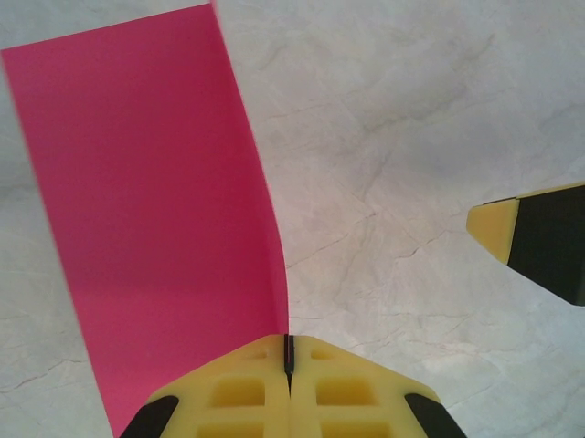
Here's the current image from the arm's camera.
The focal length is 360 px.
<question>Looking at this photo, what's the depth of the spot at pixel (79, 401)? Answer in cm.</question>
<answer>About 22.8 cm.</answer>
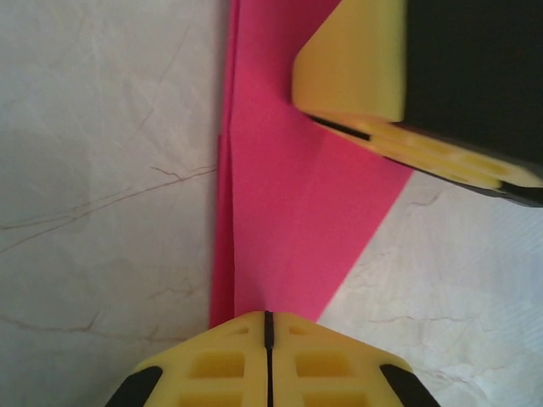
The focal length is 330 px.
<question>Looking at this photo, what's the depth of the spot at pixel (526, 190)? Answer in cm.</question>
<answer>About 9.2 cm.</answer>
